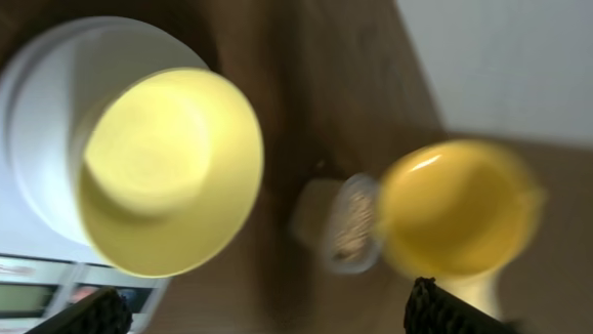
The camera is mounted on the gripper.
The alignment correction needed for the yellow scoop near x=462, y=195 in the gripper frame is 14 centimeters right and 4 centimeters down.
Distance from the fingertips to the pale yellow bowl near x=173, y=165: 16 centimeters.
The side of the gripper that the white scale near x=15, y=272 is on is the left.
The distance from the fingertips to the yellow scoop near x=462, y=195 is 20 centimeters.
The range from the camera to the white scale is 19 centimeters.
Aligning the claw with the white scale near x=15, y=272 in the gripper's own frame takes 14 centimeters left and 6 centimeters down.
